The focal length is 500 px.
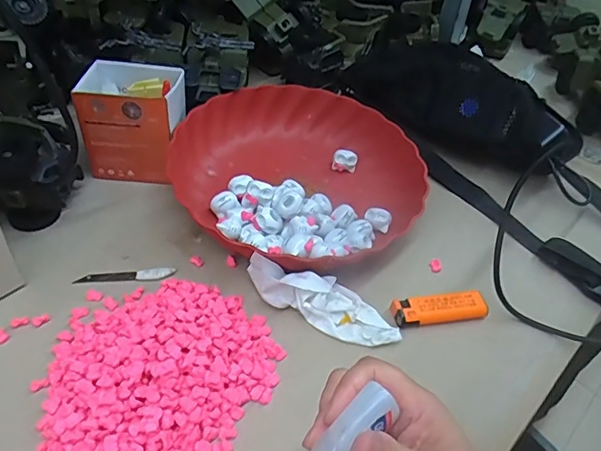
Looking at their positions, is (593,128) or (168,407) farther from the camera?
(593,128)

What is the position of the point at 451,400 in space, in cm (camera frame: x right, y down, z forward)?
(11.5, 13.3, 37.9)

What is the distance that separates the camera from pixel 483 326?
419 millimetres

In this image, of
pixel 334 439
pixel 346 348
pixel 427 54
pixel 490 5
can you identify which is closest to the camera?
pixel 334 439

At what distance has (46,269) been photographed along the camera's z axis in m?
0.423

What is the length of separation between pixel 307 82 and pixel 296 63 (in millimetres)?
28

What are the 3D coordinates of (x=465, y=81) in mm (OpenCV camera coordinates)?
(186, -162, 561)

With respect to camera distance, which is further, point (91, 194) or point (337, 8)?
point (337, 8)

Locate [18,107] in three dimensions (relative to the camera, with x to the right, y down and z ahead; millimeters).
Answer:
(-323, -135, 571)

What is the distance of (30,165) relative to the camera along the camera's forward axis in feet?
1.399

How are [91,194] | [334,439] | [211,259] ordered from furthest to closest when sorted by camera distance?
[91,194], [211,259], [334,439]

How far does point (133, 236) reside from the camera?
0.465m

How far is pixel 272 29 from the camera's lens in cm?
67.3

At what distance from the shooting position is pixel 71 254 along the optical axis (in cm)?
44.1

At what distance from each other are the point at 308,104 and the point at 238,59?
144 mm

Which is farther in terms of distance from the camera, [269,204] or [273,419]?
[269,204]

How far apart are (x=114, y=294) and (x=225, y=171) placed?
0.178m

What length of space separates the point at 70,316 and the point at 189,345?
0.112 m

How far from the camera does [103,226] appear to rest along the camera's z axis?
0.472 meters

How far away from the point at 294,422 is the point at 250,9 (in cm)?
54.1

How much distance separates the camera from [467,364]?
39.3 centimetres

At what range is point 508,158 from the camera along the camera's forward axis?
1.811 ft

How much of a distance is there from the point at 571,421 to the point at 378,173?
1055 millimetres
